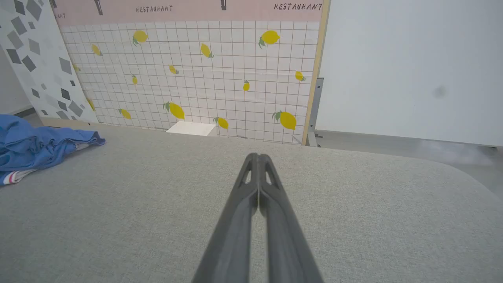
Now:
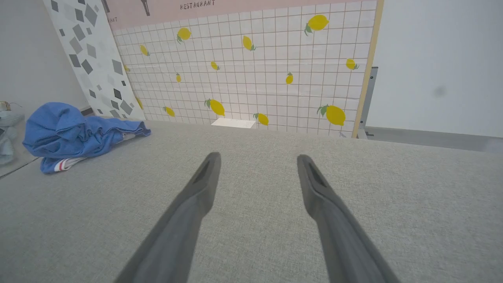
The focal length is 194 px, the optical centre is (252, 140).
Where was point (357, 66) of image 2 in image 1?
[304, 78]
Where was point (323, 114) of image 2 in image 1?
[277, 119]
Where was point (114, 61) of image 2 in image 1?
[61, 59]
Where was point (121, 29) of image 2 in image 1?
[70, 26]
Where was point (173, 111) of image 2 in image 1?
[129, 114]
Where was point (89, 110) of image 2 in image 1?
[31, 110]
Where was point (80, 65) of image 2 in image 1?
[20, 61]
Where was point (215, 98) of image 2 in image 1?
[174, 101]
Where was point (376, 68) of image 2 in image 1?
[322, 79]
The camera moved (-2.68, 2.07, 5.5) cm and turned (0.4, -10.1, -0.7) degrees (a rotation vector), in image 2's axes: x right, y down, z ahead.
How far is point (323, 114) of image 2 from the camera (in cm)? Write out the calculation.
Same point in image 1: (277, 119)
Lens distortion: small
Corrected for the turn = (277, 119) rotated by (-0.4, 10.1, 0.7) degrees = (313, 120)
Parallax in x = 313 - 323 = -10 px
Pixels from centre = 313 - 252 = 61 px
Depth = (focal length * move right - pixels from centre * move ahead) / parallax = (194 * (-2.68) - 61 * 5.5) / (-10) = (-519.92 - 335.5) / (-10) = -855.42 / (-10) = 85.5 cm
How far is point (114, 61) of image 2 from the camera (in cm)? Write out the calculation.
Same point in image 1: (61, 59)
Lens distortion: too large to triangulate
Depth: about 111.0 cm
